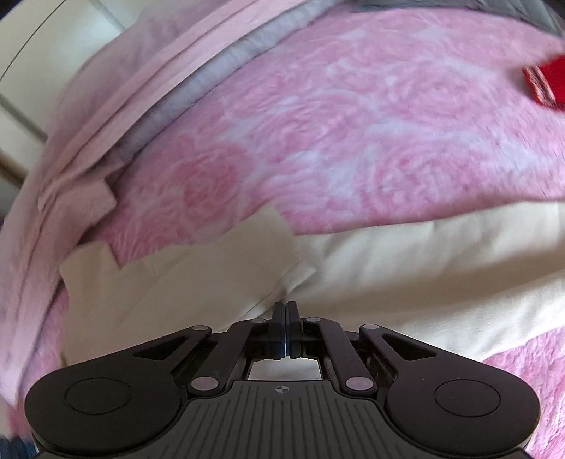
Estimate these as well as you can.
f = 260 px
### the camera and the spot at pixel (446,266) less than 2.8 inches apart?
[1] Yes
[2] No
[2] No

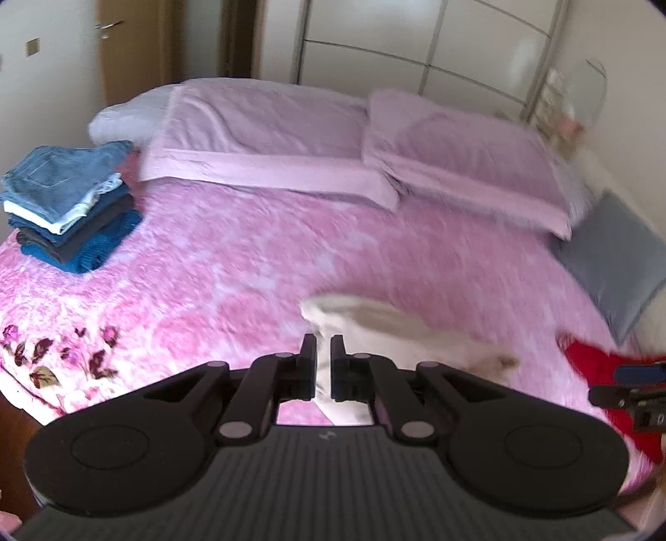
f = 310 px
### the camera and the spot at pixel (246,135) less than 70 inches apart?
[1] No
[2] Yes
[2] Yes

